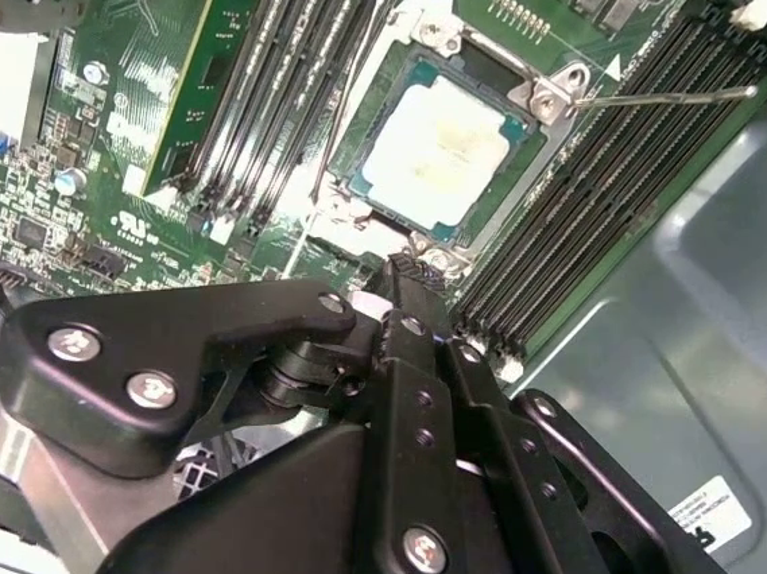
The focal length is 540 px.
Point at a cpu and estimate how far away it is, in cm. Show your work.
Position in the image: (437, 146)
Edge pixels: (399, 212), (472, 97)
Size in the image = √((472 - 399)² + (212 - 97)²) = 136 px
True size ≈ 4.8 cm
Distance = focal length · true size / size in the image = 540 · 4.8 / 136 = 19.1 cm
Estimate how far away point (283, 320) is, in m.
0.100
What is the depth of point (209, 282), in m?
0.235
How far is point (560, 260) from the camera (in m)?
0.217
